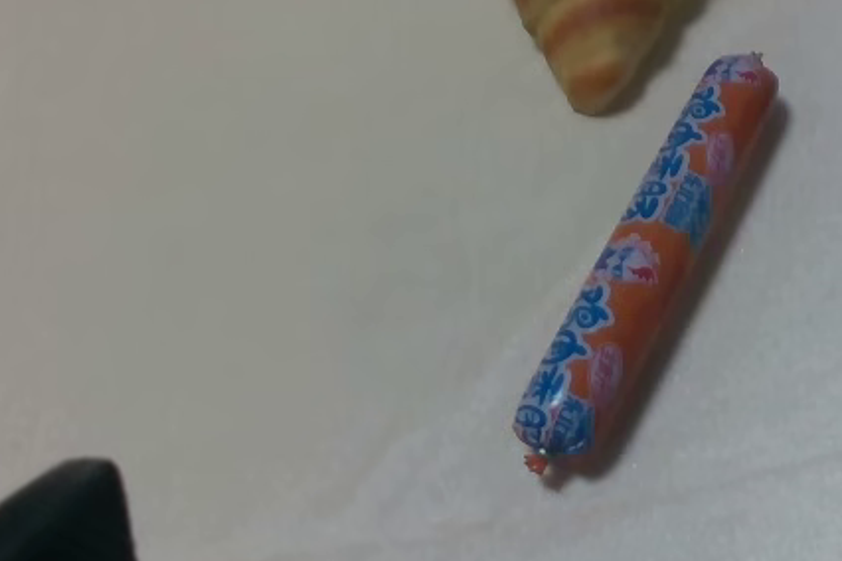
From where the picture was taken, the sausage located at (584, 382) is about 36.1 centimetres away.
